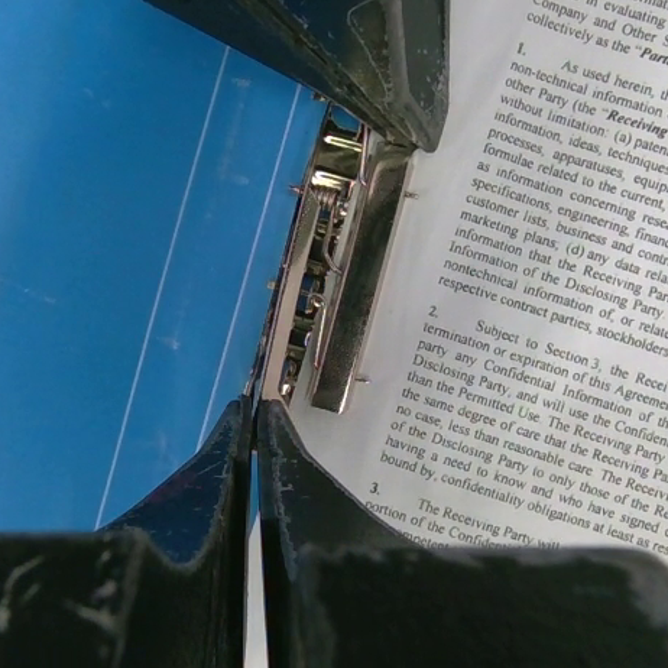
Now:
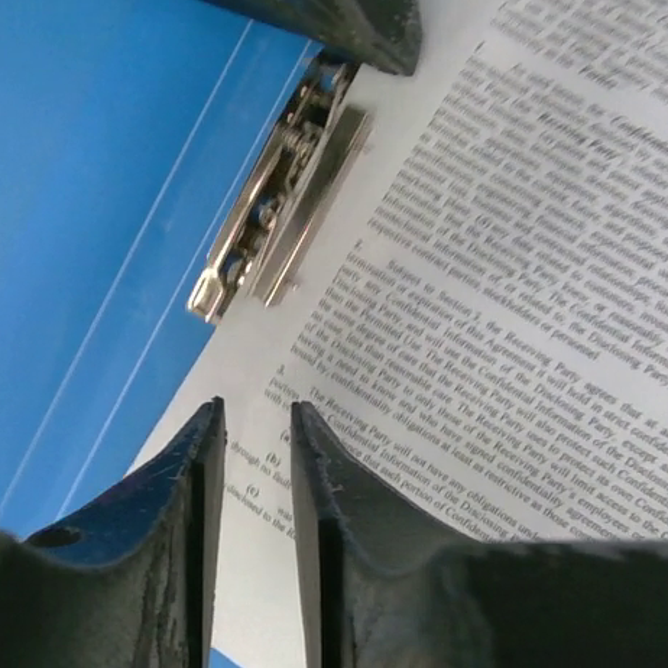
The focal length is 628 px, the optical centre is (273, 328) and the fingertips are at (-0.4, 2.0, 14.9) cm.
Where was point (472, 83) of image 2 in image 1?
[521, 92]
